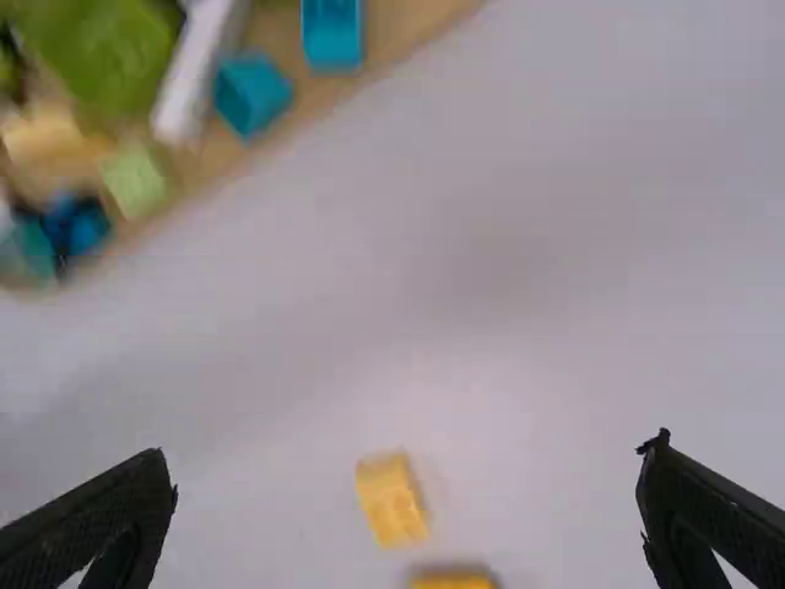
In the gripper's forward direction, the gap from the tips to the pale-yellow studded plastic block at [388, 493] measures 14.0 cm.
